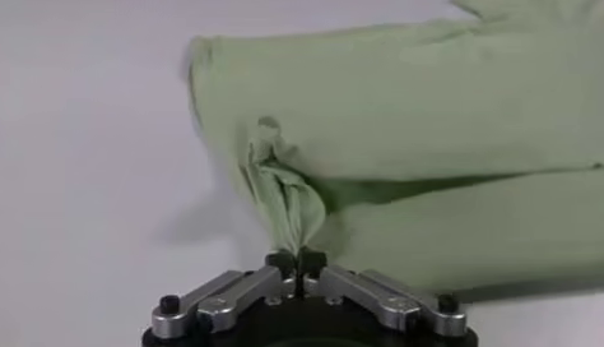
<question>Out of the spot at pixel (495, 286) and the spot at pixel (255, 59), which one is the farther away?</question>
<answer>the spot at pixel (255, 59)</answer>
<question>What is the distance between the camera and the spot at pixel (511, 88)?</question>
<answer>around 16.0 inches</answer>
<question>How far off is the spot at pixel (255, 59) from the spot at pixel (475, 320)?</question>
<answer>around 11.8 inches</answer>
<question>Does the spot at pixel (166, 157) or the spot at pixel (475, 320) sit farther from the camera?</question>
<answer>the spot at pixel (166, 157)</answer>
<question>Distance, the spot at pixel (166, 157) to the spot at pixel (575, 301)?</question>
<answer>around 11.2 inches</answer>
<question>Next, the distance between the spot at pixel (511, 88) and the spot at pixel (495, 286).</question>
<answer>around 8.5 inches</answer>
